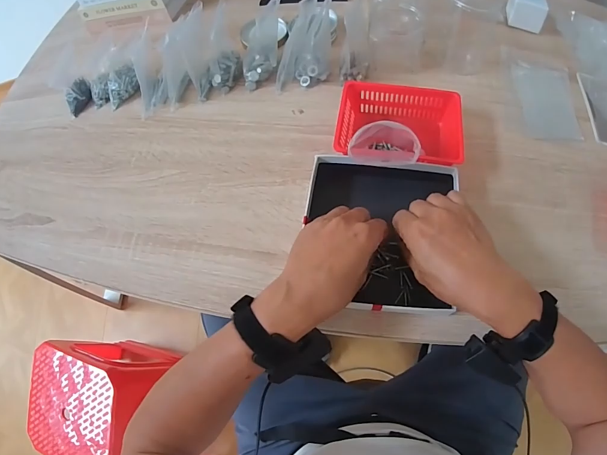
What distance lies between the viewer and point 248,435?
0.516 metres

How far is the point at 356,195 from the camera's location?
17.70 inches

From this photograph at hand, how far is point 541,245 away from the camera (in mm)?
396

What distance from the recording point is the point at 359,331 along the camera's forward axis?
393mm

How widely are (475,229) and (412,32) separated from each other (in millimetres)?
365

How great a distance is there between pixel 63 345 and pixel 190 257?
2.004 feet

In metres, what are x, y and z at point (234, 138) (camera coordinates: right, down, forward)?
(-0.101, -0.127, 0.517)

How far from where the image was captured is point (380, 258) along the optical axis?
0.413 metres

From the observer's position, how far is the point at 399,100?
1.536 feet

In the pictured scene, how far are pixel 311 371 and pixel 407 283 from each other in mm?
221

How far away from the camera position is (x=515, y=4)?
496 millimetres

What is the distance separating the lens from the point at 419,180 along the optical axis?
1.424 ft

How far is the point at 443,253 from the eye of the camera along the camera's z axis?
314mm

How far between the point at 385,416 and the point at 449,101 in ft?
1.445

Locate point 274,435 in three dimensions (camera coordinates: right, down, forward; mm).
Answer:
(-52, 310, 490)

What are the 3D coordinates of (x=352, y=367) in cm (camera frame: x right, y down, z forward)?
(13.6, 41.5, 103.4)

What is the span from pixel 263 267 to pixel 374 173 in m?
0.175
